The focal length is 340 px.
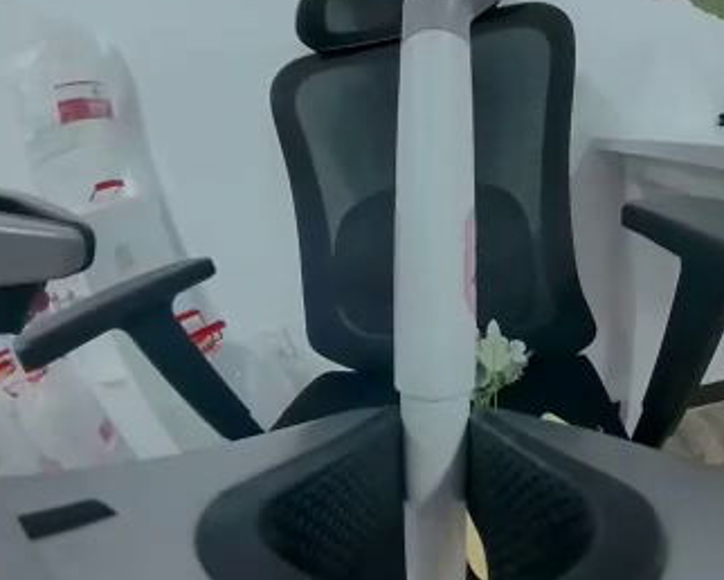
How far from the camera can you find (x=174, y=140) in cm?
81.0

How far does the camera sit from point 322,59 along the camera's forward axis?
53.2 cm

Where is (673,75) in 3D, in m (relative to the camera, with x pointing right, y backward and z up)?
(0.567, -0.389, 0.401)

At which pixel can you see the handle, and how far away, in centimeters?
[432,198], 9.3 centimeters

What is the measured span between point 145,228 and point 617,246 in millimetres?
1162

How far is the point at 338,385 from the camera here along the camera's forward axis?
58.7cm

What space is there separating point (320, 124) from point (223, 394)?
448 mm

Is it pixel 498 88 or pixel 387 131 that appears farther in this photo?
pixel 387 131

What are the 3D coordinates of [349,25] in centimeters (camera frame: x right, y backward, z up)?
(-4.2, -49.2, 44.9)

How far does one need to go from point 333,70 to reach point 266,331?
0.691m

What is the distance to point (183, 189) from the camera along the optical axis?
0.863 m

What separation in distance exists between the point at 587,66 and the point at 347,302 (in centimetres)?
61.3

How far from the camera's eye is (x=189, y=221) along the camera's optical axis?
0.899 metres

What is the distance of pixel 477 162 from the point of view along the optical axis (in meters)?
0.460

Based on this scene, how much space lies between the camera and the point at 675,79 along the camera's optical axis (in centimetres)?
39.1

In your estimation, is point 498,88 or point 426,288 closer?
point 426,288

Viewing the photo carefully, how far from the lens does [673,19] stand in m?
0.341

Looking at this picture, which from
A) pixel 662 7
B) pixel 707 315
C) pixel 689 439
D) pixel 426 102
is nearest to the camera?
pixel 426 102
